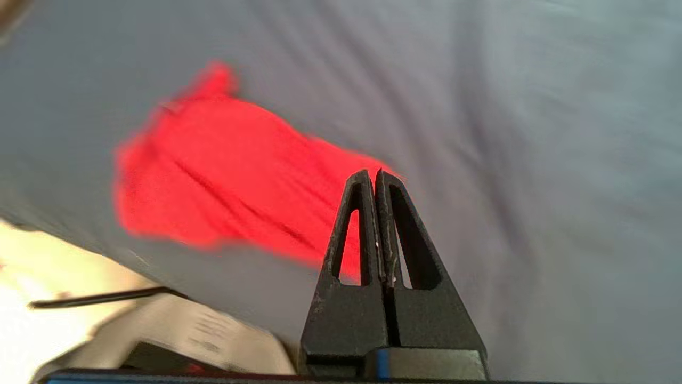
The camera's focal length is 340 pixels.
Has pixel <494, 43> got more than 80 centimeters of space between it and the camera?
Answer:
no
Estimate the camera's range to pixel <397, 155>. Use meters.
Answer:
Roughly 0.452 meters.
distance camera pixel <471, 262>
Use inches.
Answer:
I'd estimate 15.8 inches.
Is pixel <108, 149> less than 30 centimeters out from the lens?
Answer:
no
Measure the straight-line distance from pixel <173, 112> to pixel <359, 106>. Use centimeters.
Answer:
About 24.9 centimeters.
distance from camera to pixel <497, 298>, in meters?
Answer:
Roughly 0.389 meters.
